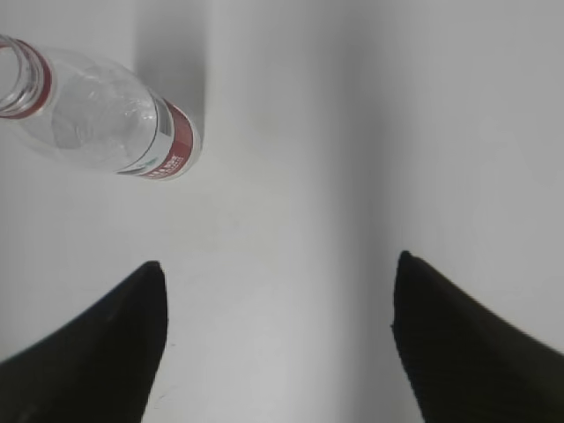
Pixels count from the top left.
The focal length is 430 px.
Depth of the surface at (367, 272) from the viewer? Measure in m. 0.378 m or so.
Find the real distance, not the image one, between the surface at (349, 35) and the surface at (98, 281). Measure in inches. Estimated: 12.2 in.
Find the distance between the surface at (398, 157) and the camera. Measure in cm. Roughly 37.8 cm from the viewpoint.
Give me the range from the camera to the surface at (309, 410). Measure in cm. 37.8 cm or so.
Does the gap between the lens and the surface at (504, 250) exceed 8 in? Yes
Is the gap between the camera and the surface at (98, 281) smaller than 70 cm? Yes
